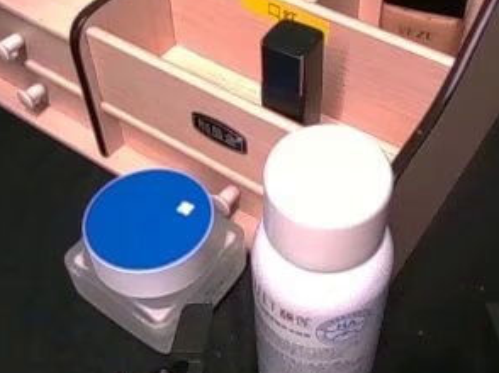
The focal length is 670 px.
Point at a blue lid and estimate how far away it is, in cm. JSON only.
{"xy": [150, 216], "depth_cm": 27.5}
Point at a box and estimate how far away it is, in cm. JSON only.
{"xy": [140, 2], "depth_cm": 33.3}
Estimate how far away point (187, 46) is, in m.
0.367
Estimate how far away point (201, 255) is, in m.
0.268
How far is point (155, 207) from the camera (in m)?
0.279
